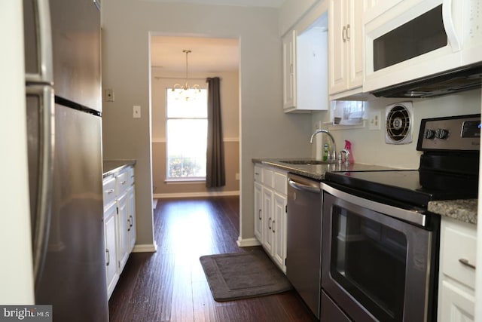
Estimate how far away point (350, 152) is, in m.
2.434
